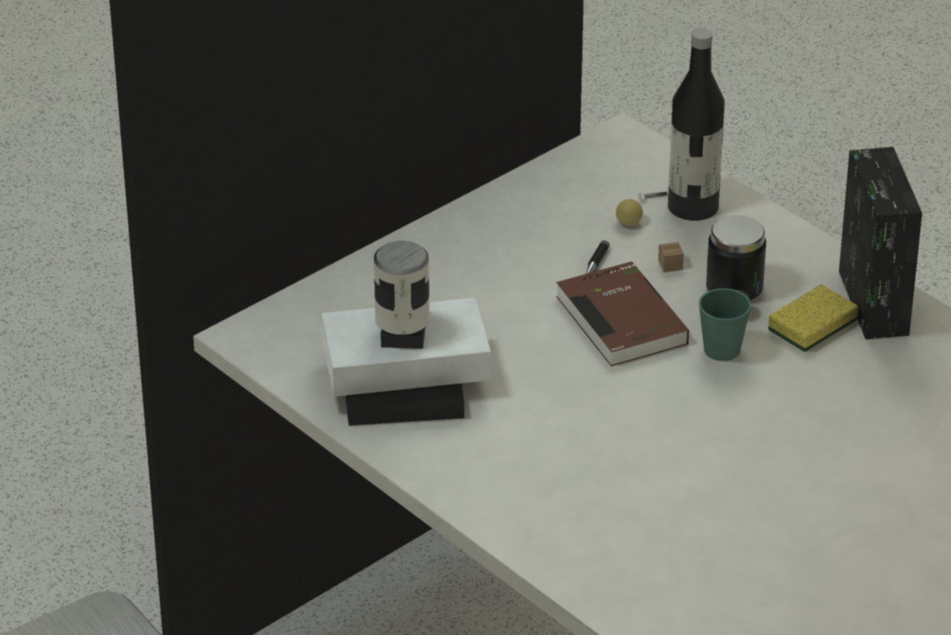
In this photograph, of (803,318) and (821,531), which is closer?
(821,531)

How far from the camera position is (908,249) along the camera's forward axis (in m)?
4.302

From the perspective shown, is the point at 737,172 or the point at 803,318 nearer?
the point at 803,318

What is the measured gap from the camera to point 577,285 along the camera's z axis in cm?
444.8

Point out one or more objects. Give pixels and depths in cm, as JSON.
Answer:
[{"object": "cube", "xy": [671, 256], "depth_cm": 450.1}, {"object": "box", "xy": [880, 242], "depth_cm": 428.8}]

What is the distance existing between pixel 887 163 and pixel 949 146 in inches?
69.31

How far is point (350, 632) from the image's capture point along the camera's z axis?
4996 mm

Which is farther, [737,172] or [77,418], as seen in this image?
[737,172]

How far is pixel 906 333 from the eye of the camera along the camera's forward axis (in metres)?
4.393

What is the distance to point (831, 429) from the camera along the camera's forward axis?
4.234m

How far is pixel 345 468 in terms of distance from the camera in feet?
16.264

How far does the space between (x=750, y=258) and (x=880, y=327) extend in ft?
0.675

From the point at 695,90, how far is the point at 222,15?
69.8cm

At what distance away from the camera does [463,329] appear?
4280 mm

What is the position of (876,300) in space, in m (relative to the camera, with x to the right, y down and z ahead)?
(0.556, -0.024, 4.348)

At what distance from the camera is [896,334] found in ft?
14.409

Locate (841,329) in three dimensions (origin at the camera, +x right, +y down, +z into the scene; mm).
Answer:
(514, 16, 4405)

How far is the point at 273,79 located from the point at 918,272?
1.746 metres
